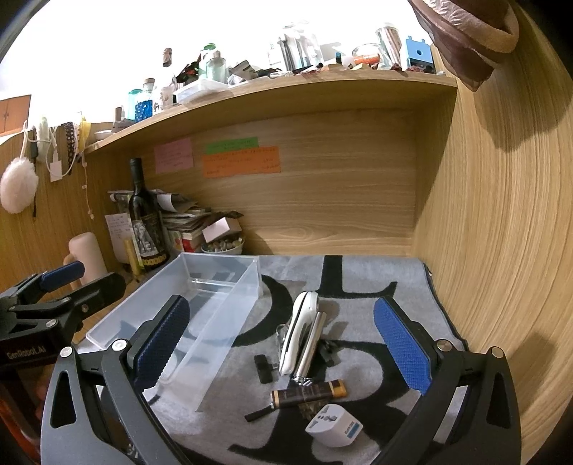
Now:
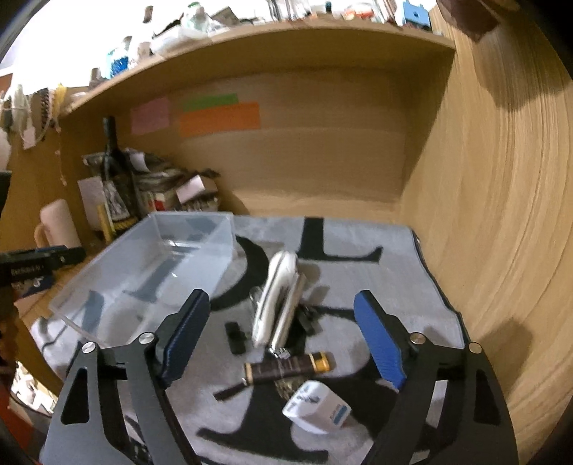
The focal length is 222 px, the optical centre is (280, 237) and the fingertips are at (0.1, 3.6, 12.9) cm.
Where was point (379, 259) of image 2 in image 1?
[393, 293]
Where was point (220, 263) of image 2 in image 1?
[247, 301]
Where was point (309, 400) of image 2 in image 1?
[328, 418]
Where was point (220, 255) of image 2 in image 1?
[247, 294]
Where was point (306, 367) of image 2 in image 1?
[326, 392]
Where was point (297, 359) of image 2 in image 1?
[318, 386]
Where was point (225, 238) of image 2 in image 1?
[252, 278]
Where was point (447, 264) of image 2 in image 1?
[455, 295]
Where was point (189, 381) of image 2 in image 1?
[221, 405]
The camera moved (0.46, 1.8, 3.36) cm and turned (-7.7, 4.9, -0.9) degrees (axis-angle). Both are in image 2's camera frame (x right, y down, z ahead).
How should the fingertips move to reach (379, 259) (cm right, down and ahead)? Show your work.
Same point in image 1: (393, 293)
Lens distortion: too large to triangulate
Estimated depth ≈ 33.8 cm
Right of the camera ≈ 16.3 cm
Down from the camera ≈ 3.5 cm
Offset = (right, down, depth) - fingertips = (16.3, 3.5, 33.8) - (0.1, 3.6, 12.9) = (16.2, -0.1, 20.9) cm
Would the fingertips close on that exact spot? no
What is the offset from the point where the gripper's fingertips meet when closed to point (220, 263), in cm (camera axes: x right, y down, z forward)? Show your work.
Same point in image 1: (247, 301)
Lens distortion: small
Corrected for the turn = (247, 301) rotated by (7.7, -4.9, 0.9) degrees = (228, 270)
Disparity in x = 228 - 220 = 8 px, too small to triangulate
Estimated depth ≈ 33.5 cm
Right of the camera ≈ -9.4 cm
Down from the camera ≈ 4.1 cm
Offset = (right, down, depth) - fingertips = (-9.4, 4.1, 33.5) - (0.1, 3.6, 12.9) = (-9.5, 0.5, 20.6) cm
Would the fingertips close on that exact spot? no
